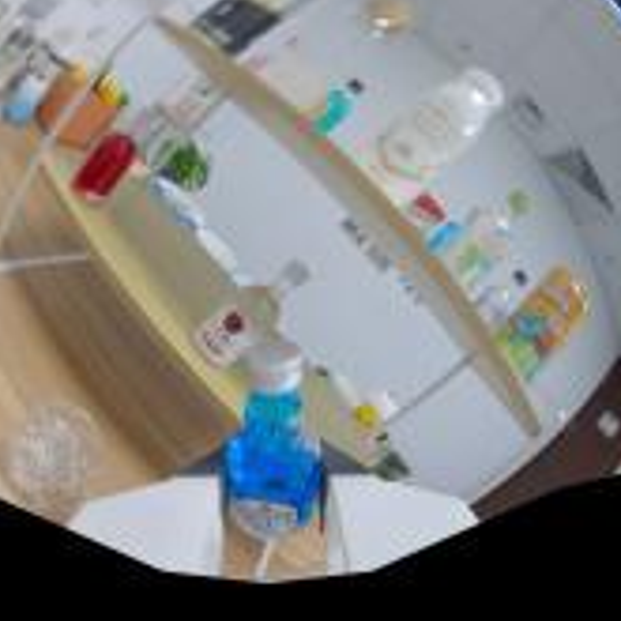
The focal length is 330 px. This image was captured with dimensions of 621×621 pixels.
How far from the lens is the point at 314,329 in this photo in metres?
2.138

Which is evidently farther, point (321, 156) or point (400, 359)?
point (400, 359)

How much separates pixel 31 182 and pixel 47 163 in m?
0.305

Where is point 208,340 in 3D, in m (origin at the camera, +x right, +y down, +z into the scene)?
(-0.073, 0.023, 0.231)

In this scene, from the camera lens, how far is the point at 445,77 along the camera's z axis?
5.574 feet

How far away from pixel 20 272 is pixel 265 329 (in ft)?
1.066

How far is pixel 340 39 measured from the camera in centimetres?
17.8

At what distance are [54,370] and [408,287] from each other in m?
1.981

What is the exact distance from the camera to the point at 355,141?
1.868m

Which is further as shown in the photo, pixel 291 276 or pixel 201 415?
pixel 201 415

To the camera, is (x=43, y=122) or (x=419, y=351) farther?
(x=419, y=351)

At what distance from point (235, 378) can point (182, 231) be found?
22.0 centimetres

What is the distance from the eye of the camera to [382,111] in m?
1.809

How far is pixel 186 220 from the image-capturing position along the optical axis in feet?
1.982

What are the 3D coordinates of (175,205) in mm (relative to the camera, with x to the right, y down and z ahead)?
(-264, -207, 585)

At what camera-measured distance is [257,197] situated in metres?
1.995

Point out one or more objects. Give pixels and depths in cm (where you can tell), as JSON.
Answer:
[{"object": "blue bottle", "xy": [269, 464], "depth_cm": 9.7}, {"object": "clear glass", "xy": [47, 449]}, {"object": "yellow label", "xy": [246, 13], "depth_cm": 17.4}]

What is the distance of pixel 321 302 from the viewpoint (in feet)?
6.875
